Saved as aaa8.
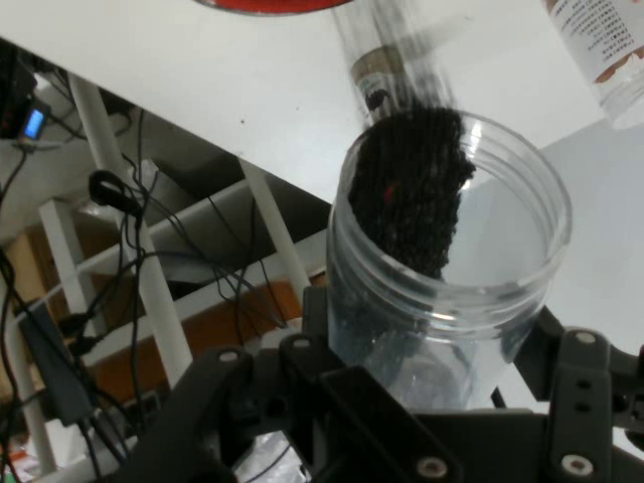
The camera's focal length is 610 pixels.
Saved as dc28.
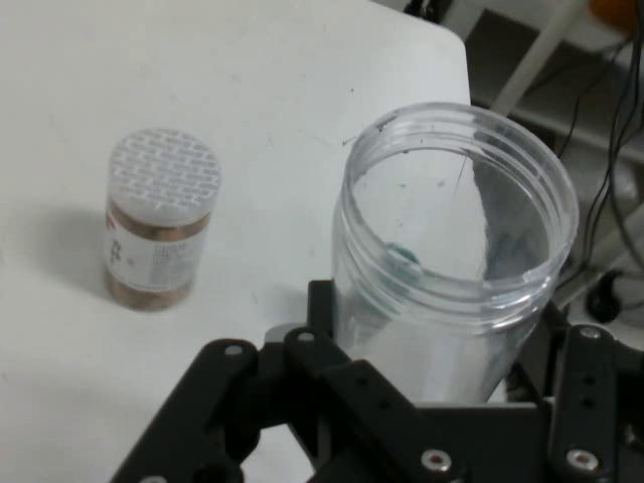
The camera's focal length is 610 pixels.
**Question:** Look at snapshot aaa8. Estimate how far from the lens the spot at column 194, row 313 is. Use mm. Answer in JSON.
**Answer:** {"value_mm": 1344}

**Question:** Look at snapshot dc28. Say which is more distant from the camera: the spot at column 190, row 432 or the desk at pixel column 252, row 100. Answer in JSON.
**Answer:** {"value": "desk at pixel column 252, row 100"}

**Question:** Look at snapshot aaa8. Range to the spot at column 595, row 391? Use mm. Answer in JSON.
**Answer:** {"value_mm": 116}

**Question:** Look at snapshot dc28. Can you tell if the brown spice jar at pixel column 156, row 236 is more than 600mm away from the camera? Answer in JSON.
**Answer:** {"value": false}

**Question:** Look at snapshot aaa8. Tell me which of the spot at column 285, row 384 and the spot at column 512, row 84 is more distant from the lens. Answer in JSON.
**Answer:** {"value": "spot at column 512, row 84"}

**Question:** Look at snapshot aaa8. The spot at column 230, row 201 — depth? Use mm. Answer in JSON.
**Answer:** {"value_mm": 1396}

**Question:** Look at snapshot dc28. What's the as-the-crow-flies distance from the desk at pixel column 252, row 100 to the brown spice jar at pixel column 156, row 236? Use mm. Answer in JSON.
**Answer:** {"value_mm": 264}

